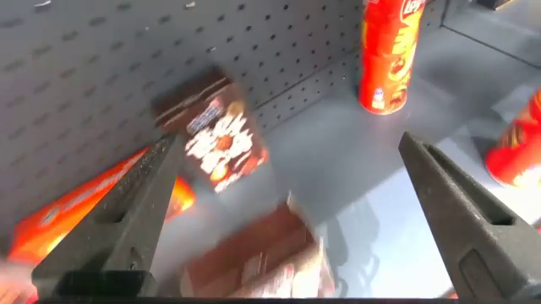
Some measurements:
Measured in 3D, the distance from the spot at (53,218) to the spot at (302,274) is 29 cm.
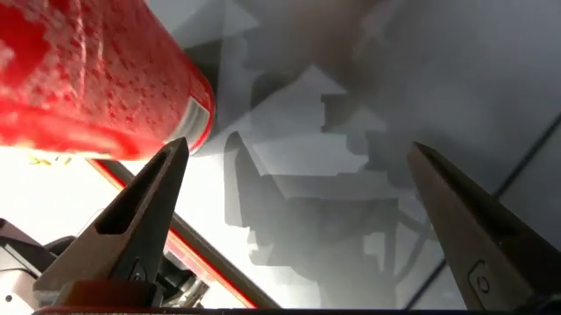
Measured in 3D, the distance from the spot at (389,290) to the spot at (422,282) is 2 cm.
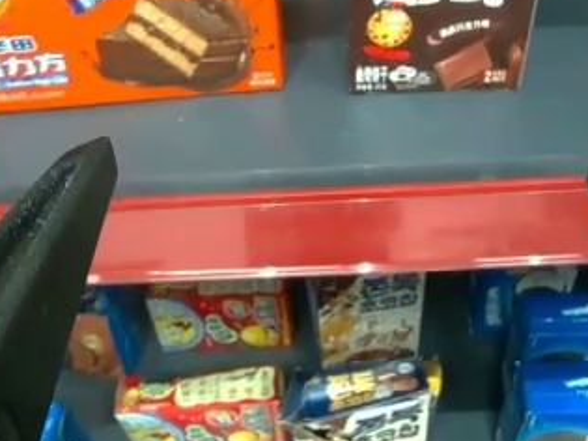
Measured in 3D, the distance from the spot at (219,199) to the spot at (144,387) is 36 cm.
